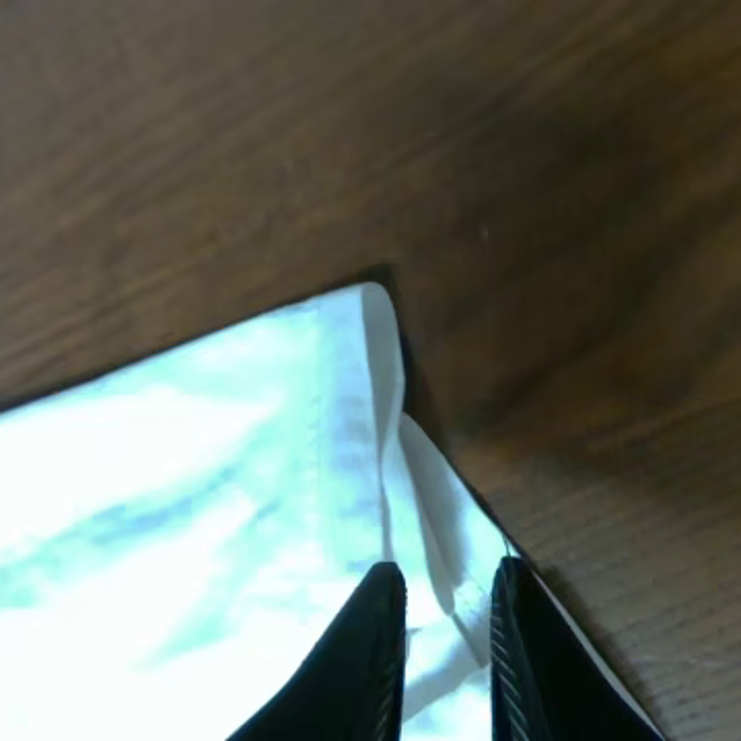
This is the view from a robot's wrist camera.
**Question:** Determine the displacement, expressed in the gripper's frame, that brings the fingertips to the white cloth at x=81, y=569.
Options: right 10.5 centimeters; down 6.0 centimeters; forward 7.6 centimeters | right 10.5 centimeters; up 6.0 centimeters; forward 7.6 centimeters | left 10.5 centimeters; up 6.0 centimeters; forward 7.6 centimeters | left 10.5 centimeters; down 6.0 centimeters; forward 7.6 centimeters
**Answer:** left 10.5 centimeters; down 6.0 centimeters; forward 7.6 centimeters

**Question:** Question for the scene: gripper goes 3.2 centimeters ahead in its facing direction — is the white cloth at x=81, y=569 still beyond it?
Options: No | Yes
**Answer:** Yes

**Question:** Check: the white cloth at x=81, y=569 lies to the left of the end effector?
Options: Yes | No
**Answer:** Yes

